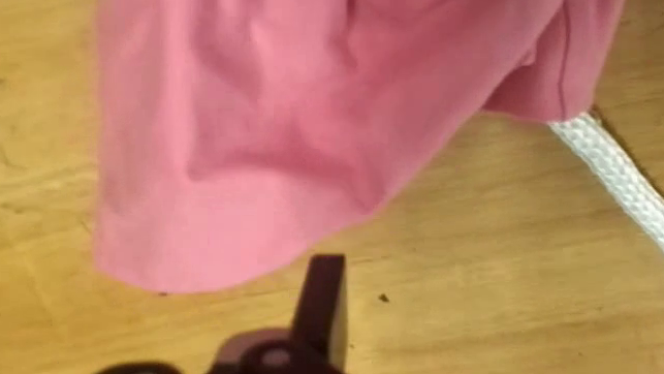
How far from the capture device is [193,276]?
26.1cm

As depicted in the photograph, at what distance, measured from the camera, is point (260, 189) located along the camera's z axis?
0.24m

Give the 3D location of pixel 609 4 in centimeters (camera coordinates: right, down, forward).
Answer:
(8.8, -5.8, 23.3)

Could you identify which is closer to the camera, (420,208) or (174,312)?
(420,208)

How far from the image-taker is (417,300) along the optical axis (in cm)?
31.4

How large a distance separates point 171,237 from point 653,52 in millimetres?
178

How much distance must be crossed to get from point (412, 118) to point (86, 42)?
13.5 cm

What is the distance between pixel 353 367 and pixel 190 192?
0.421 feet

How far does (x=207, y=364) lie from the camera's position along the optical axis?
0.34 m

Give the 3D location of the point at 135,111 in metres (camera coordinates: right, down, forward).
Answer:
(-0.065, -0.025, 0.261)

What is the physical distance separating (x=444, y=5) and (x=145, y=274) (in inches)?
5.35

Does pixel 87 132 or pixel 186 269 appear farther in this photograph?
pixel 87 132

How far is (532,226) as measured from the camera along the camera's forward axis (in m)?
0.29

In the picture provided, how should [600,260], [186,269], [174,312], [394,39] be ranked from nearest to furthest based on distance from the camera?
[394,39], [186,269], [600,260], [174,312]

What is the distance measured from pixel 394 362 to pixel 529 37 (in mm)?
166

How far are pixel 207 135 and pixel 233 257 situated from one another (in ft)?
0.14

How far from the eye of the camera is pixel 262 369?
0.11m

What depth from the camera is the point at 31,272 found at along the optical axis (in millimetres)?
338

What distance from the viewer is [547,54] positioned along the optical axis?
23.1 cm

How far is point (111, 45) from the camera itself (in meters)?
0.27

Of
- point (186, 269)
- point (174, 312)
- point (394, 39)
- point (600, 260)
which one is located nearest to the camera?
point (394, 39)

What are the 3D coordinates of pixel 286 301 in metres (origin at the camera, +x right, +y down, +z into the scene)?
(-0.019, 0.048, 0.324)

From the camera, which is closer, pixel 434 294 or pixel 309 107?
pixel 309 107
